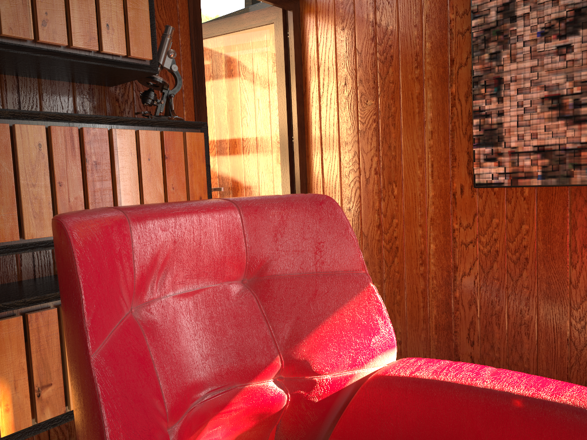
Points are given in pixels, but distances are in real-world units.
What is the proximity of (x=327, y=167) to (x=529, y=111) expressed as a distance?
104cm

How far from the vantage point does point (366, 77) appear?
98.0 inches

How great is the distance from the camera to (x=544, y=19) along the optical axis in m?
1.91

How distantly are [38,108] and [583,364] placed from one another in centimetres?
221

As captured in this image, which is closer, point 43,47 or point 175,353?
point 175,353

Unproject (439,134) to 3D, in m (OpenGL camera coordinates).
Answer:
(0.65, 0.38, -2.27)

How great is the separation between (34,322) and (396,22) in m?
1.94

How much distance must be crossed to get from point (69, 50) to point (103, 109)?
41 cm

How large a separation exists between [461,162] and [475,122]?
198 mm

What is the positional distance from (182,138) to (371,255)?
1209 mm

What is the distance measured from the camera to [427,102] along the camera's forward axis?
2297mm

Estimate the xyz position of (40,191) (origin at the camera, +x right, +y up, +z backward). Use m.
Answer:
(-0.70, 0.08, -1.41)

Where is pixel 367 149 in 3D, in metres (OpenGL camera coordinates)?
(0.37, 0.35, -2.52)

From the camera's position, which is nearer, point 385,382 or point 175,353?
point 175,353

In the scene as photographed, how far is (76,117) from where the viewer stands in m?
1.50

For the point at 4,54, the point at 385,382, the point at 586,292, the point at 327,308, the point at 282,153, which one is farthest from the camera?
the point at 282,153

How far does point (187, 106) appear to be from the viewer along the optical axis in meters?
2.17

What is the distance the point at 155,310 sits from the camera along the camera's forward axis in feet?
2.69

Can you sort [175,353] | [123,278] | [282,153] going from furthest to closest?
[282,153], [175,353], [123,278]

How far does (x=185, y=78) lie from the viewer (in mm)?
2161

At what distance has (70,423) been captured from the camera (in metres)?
1.81

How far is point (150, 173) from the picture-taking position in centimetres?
167

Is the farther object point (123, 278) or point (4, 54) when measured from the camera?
point (4, 54)
